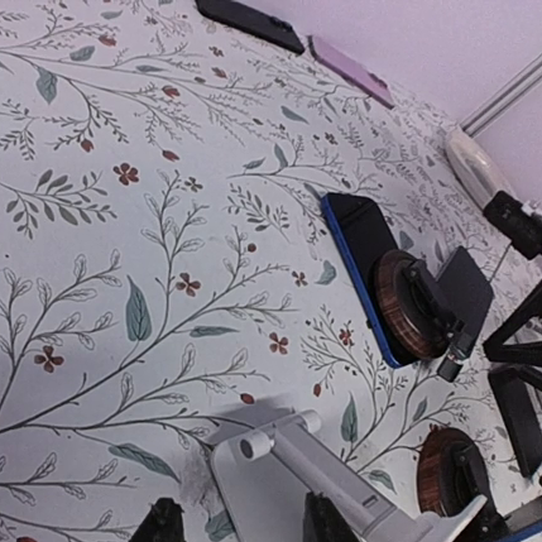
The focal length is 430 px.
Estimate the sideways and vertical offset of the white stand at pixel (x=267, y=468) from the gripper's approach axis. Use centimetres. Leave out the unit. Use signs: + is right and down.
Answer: (1.1, 7.5)
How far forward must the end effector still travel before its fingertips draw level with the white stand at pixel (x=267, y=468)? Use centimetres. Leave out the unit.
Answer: 8.2
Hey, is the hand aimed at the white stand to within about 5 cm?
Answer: no
